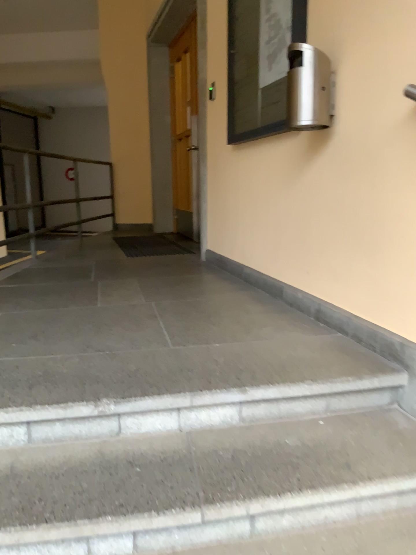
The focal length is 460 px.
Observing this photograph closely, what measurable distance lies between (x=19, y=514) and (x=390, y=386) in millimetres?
1165

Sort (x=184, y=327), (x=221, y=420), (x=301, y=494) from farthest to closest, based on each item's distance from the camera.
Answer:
(x=184, y=327), (x=221, y=420), (x=301, y=494)

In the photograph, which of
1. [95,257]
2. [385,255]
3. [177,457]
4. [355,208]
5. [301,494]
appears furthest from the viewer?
[95,257]

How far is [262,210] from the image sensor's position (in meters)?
2.79

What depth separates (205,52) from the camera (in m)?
3.53

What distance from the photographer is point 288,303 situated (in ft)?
7.86

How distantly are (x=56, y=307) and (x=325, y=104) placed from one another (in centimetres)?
163

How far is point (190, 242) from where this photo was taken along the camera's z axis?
4.98m

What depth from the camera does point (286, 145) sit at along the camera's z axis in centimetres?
243

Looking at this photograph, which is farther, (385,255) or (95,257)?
(95,257)

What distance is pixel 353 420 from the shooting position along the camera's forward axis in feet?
5.04

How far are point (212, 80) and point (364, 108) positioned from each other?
202cm

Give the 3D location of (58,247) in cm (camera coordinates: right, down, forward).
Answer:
(-150, -24, 468)

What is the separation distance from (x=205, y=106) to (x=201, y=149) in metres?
0.33

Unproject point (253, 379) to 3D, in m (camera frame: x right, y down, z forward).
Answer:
(0.15, 0.36, 1.52)

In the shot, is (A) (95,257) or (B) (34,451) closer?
(B) (34,451)

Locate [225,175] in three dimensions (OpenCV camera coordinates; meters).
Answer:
(0.14, -0.72, 3.51)

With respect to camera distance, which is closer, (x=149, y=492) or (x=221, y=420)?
(x=149, y=492)

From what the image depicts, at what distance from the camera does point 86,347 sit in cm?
184

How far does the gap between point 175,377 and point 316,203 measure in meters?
1.09

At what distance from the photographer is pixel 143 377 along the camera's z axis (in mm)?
1565

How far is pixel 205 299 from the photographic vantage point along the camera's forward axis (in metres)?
2.59

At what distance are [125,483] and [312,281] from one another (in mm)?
1353
